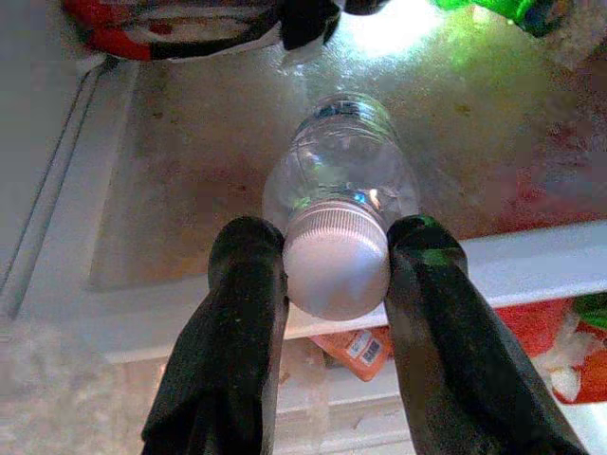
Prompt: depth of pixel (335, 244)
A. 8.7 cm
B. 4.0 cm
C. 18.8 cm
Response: A. 8.7 cm

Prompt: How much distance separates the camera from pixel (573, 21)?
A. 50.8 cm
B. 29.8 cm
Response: B. 29.8 cm

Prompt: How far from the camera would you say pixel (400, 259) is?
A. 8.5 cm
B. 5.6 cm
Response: A. 8.5 cm

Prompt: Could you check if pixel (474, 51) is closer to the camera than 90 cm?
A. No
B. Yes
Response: B. Yes

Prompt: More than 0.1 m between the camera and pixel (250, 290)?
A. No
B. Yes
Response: A. No

